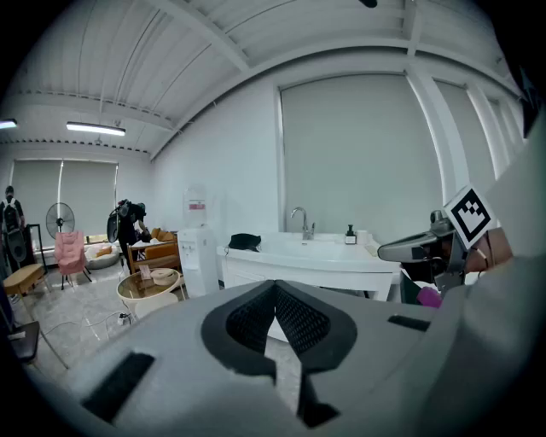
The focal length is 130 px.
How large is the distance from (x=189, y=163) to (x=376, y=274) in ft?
8.602

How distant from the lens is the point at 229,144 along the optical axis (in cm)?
142.1

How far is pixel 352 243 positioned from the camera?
2.735 ft

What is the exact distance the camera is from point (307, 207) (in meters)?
1.182

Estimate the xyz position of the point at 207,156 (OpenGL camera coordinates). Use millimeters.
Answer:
(-937, 871, -1630)

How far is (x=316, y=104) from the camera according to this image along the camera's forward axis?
1072mm

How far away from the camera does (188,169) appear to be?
189.6 centimetres

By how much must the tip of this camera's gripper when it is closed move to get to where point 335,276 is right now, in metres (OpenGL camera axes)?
(0.281, -0.219, -0.422)

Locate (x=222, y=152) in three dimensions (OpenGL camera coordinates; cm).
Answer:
(-65.2, 83.4, -148.5)

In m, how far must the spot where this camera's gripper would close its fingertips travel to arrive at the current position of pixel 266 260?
0.578

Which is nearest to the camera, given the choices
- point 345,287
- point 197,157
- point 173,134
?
point 345,287

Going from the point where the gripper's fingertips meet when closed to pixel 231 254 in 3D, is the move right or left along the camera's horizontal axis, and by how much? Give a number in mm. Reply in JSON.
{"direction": "left", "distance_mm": 262}

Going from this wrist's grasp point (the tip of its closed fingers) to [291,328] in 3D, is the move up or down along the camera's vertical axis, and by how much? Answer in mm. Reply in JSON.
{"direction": "down", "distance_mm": 31}

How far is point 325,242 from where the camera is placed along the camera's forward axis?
35.64 inches

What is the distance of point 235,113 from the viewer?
1384 mm

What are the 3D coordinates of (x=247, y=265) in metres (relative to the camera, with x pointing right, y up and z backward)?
(-0.151, -0.285, -0.734)

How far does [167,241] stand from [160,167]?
228.1 centimetres

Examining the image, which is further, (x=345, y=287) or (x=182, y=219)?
(x=182, y=219)

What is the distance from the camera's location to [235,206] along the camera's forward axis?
139.8 centimetres

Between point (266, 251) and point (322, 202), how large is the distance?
0.649 m

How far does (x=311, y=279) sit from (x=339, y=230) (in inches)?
25.64

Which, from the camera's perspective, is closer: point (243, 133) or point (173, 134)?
point (243, 133)

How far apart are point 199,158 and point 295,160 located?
1.505 metres

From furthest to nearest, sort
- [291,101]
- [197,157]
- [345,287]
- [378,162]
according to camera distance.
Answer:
[197,157] > [291,101] > [378,162] > [345,287]

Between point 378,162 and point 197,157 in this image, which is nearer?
point 378,162

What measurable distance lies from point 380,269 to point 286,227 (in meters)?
0.902

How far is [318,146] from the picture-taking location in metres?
1.102
